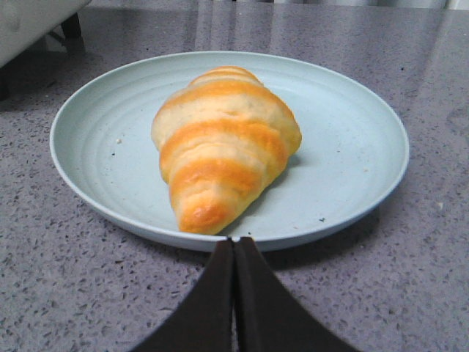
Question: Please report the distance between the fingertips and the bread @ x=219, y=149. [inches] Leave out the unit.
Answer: 2.7

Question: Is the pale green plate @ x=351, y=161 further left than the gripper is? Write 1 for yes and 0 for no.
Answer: 0

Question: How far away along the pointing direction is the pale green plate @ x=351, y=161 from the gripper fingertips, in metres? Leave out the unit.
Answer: 0.109

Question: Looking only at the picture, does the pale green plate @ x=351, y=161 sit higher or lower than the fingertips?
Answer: higher

